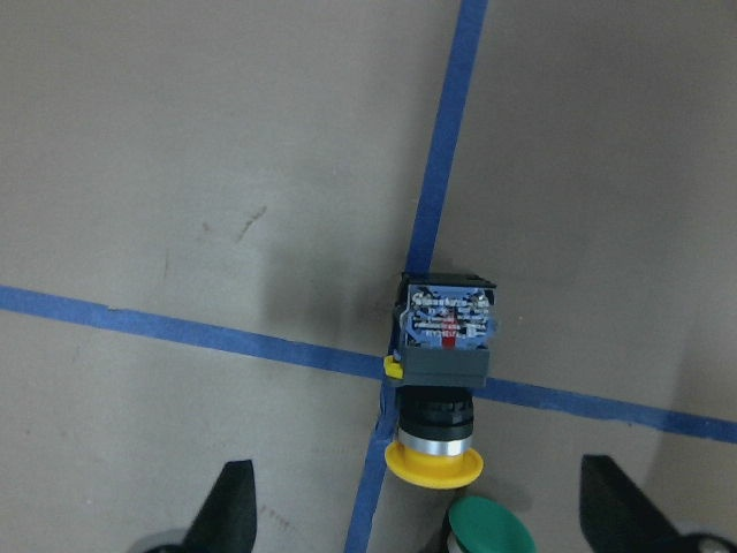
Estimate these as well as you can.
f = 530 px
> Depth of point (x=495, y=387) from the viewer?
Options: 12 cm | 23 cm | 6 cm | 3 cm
23 cm
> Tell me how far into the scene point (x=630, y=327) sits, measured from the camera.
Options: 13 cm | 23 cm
23 cm
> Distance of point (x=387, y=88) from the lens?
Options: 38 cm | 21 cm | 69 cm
21 cm
